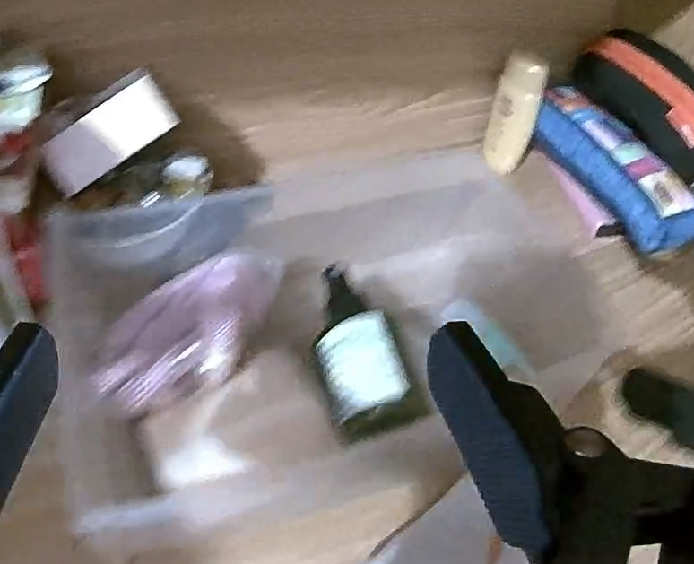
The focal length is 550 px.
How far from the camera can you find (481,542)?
0.24 meters

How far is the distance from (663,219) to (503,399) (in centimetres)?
33.5

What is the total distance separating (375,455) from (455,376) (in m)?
0.10

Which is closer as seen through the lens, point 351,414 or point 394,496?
point 351,414

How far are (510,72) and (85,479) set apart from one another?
397mm

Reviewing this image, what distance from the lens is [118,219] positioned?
0.26 metres

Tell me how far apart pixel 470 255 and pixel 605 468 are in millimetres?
295

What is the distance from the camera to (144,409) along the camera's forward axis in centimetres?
20.5

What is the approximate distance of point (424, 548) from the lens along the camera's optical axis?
23.8 cm

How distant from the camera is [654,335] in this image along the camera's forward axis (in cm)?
34.7

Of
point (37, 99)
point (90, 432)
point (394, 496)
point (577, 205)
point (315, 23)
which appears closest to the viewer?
point (90, 432)

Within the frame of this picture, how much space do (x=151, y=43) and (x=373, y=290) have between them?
21.0 cm

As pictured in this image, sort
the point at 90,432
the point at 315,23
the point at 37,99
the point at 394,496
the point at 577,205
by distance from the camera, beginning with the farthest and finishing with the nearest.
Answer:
the point at 577,205
the point at 315,23
the point at 394,496
the point at 37,99
the point at 90,432

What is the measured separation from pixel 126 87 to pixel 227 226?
0.303ft

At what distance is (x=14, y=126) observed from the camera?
0.657ft

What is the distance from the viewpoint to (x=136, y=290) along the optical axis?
302mm

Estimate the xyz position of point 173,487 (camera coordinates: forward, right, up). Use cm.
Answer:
(19.0, -6.1, -7.9)

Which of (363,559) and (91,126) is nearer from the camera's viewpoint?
(363,559)

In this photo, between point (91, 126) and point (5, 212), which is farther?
point (91, 126)

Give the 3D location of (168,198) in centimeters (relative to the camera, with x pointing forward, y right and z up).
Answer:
(29.8, -10.1, 4.6)

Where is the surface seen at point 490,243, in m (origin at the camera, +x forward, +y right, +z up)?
(0.340, 0.091, 0.022)

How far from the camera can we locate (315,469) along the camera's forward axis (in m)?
0.19

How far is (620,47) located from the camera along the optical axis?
39.5 cm
